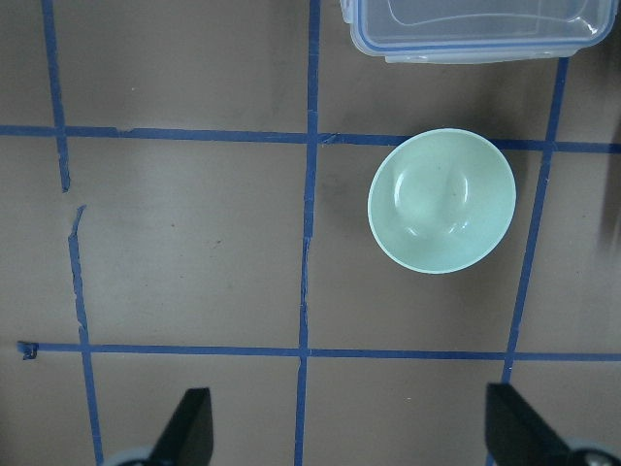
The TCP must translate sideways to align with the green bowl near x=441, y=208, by 4.7 in to the right.
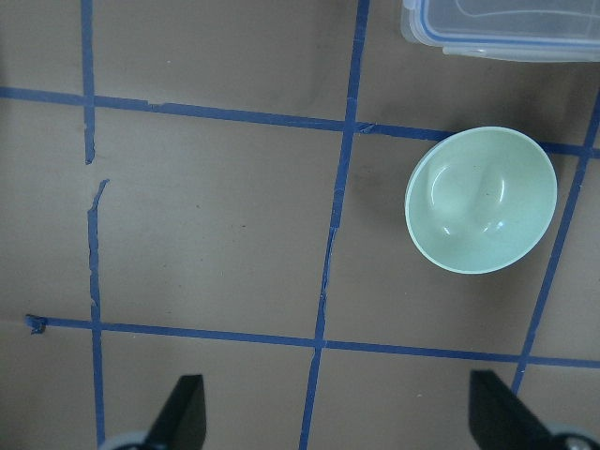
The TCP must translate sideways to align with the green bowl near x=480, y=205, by 6.6 in to the right.
